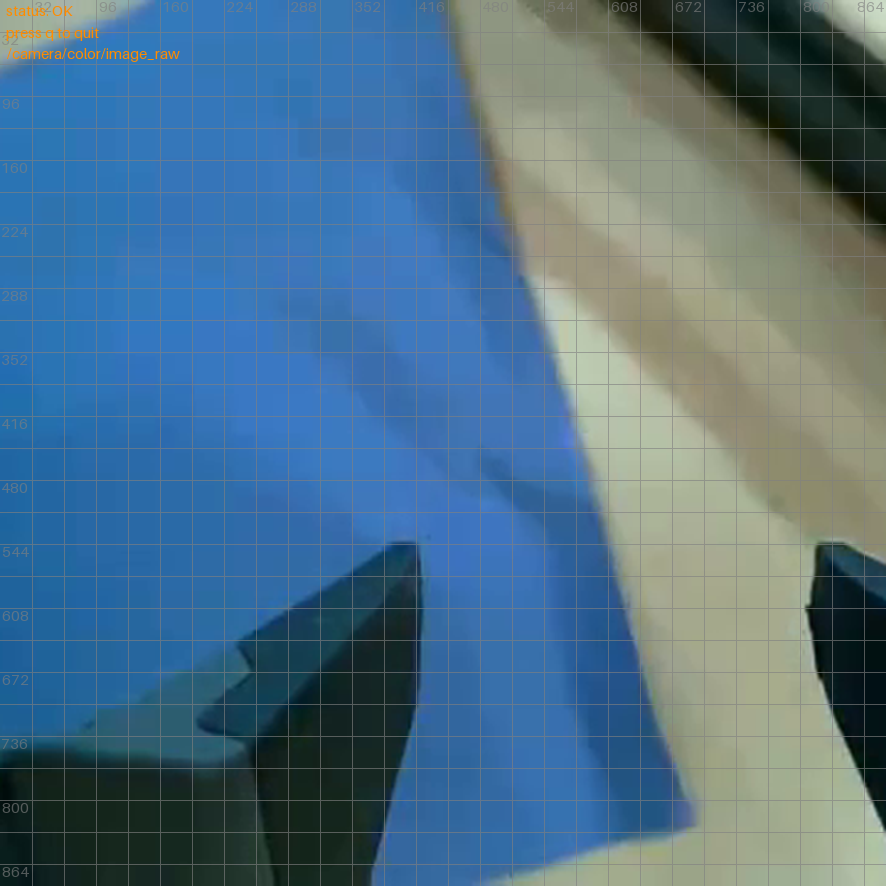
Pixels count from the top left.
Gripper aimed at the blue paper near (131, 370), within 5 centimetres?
no
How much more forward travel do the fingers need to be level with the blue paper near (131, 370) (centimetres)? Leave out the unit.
10
